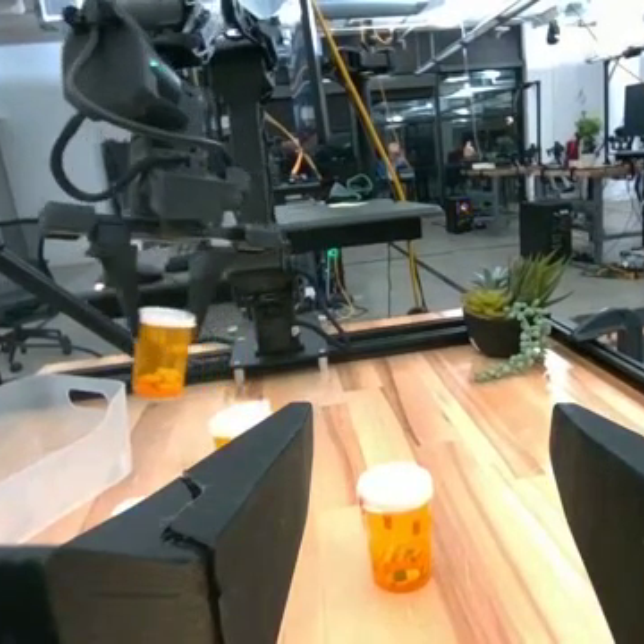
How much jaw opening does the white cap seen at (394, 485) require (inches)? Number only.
1.8
